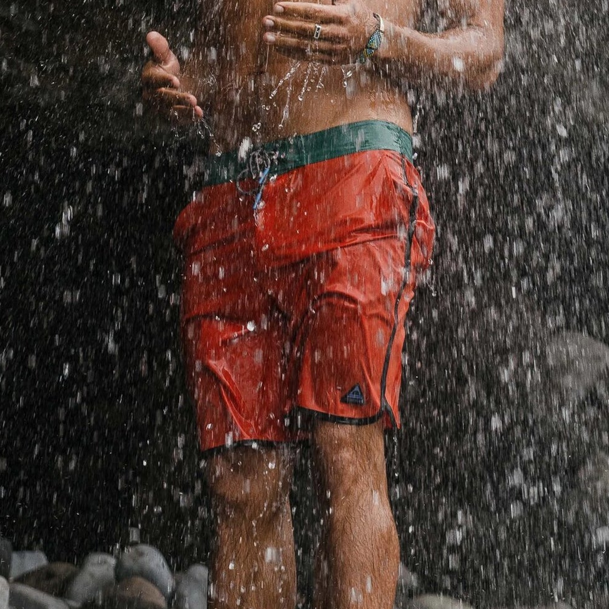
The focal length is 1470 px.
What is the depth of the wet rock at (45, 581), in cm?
683.6
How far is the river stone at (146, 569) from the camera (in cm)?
668.0
